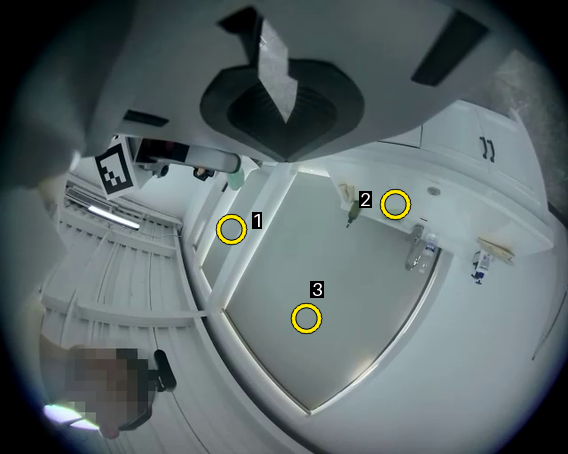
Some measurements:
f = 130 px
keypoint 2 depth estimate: 60.4 centimetres
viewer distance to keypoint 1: 188.3 centimetres
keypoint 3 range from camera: 98.4 centimetres
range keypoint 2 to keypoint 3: 105.6 centimetres
